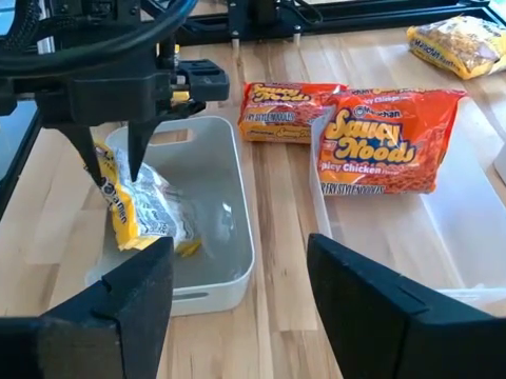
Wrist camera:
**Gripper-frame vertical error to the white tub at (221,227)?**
down: 120 millimetres

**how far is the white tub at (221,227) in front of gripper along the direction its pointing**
roughly 249 millimetres

